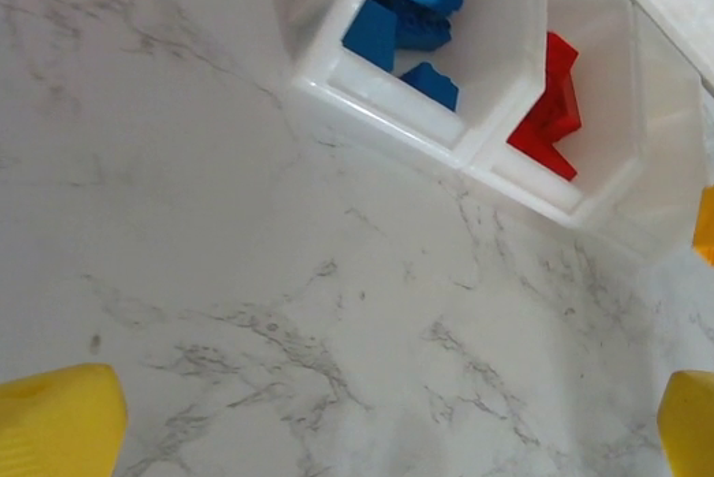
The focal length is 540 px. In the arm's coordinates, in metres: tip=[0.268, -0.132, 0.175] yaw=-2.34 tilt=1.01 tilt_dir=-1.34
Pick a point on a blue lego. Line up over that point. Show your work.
Blue lego: pixel (425, 79)
Going straight down, the gripper lands at: (130, 382)
Error right in the picture ≈ 0.132 m
Error up in the picture ≈ 0.173 m
Picture right, in the arm's axes = (cos(yaw), sin(yaw)) = (cos(-2.34), sin(-2.34)) = (-0.696, -0.718)
Picture up, in the arm's axes = (-sin(yaw), cos(yaw)) = (0.718, -0.696)
Move = error right × picture right + error up × picture up = 0.132 × (-0.696, -0.718) + 0.173 × (0.718, -0.696) = (0.032, -0.215) m
New position = tip + move = (0.268, -0.132) + (0.032, -0.215) = (0.300, -0.347) m
Length of the move = √(0.032² + (-0.215)²) = 0.217 m
Already lined up (within 0.02 m)? 0.217 ≥ 0.02, so no
